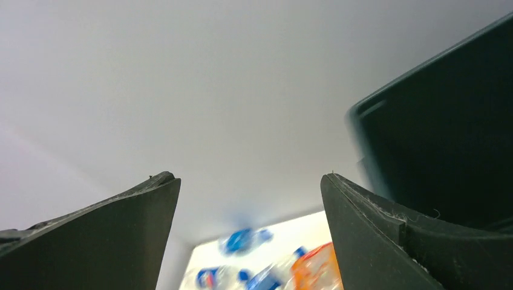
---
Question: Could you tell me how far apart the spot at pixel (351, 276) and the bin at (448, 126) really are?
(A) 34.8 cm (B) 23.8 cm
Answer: (A)

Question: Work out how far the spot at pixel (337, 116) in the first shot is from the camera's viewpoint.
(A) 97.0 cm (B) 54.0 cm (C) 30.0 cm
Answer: (B)

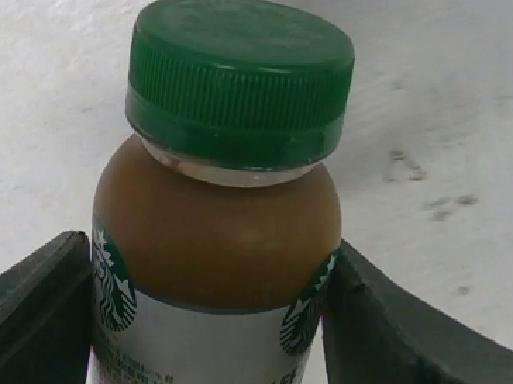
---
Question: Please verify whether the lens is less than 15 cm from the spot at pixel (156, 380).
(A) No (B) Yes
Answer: (B)

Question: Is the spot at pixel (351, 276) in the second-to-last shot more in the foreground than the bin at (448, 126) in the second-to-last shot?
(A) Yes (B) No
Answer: (A)

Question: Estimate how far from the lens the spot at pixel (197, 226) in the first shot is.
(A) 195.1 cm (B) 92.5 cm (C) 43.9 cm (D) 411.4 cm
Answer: (B)

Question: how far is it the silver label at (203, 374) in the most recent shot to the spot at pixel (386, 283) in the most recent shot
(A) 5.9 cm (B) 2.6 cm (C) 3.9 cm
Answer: (C)

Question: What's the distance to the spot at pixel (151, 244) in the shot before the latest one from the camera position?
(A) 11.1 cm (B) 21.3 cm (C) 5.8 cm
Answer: (A)

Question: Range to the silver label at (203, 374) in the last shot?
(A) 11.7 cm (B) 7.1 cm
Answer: (A)

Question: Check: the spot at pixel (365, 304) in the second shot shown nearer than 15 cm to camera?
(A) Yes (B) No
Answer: (A)

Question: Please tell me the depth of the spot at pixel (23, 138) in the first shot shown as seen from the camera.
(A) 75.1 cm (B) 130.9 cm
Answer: (A)

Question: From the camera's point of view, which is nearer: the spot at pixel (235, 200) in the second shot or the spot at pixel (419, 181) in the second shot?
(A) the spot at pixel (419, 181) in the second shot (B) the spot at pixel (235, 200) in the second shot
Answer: (B)

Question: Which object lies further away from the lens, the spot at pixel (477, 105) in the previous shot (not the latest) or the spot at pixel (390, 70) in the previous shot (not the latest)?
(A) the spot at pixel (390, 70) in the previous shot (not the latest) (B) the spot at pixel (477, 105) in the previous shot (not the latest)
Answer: (A)

